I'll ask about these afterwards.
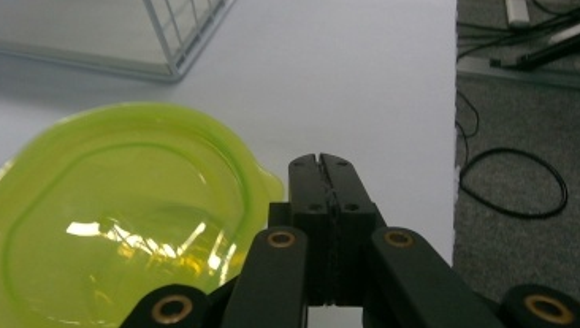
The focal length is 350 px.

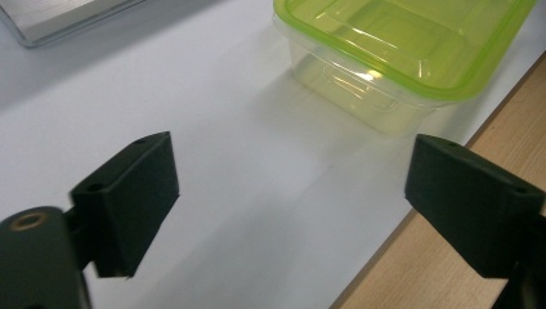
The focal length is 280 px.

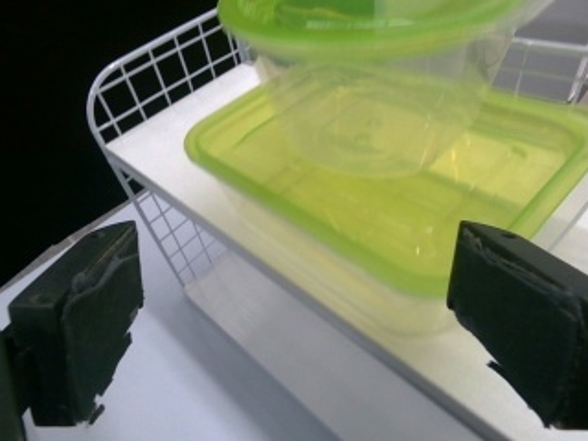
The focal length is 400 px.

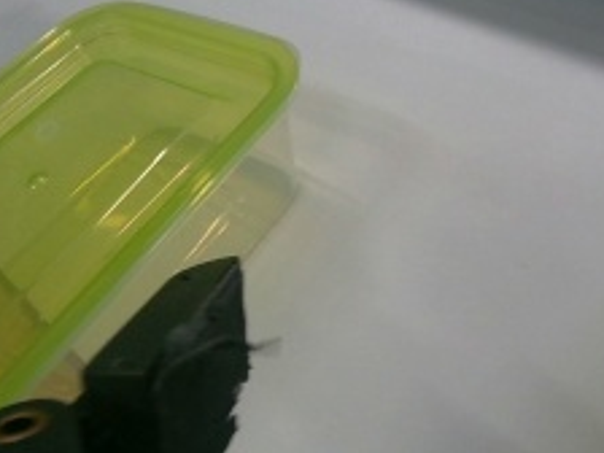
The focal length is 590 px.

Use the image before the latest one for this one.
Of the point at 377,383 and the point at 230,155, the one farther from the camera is the point at 377,383.
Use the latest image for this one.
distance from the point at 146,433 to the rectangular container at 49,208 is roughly 18.9 cm
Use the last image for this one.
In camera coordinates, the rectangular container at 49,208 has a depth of 23.9 cm.
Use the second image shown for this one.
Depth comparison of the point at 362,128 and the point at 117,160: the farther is the point at 362,128.
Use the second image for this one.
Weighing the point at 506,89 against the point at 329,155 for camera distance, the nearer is the point at 329,155.
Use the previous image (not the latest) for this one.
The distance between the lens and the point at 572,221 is 18.0 cm.
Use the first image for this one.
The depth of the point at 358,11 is 28.2 cm.
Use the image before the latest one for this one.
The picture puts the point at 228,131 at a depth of 19.6 cm.
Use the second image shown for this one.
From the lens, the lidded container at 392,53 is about 20.4 cm away.
